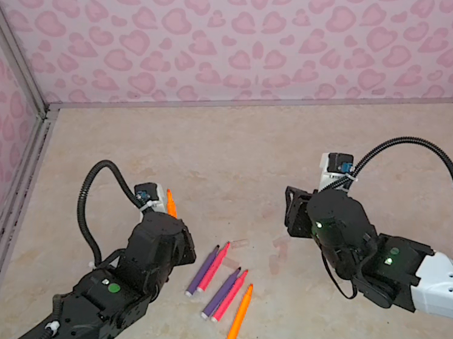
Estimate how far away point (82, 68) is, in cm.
117.5
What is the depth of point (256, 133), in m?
1.175
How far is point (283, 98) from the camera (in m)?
1.260
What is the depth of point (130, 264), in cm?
61.9
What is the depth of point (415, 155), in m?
1.121
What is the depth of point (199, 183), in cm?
107.3
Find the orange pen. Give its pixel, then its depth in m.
(243, 304), 0.879 m
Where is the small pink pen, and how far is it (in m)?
(210, 274), 0.918 m
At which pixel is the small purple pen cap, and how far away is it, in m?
(195, 284), 0.905 m
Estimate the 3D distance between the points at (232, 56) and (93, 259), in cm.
66.8
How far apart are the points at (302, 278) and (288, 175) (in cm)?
25.9
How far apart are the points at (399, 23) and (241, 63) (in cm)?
39.4
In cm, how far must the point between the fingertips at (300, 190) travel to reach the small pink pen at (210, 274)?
27.2
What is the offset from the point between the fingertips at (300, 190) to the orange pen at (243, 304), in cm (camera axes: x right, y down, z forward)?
-9.8, 23.0, 7.7
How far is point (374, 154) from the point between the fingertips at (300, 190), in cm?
17.7
